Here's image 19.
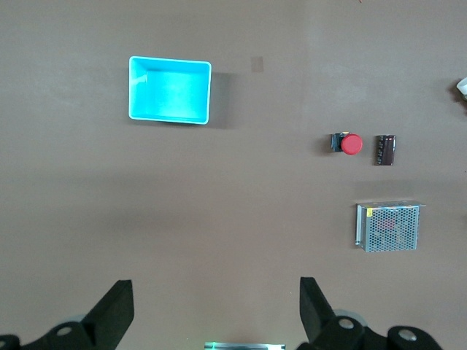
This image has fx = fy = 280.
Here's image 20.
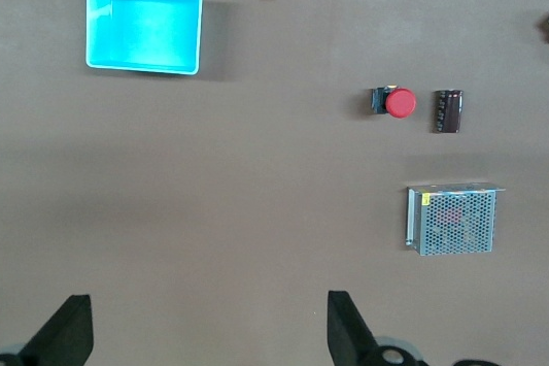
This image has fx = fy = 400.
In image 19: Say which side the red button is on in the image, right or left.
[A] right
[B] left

A

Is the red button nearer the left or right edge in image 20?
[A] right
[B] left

A

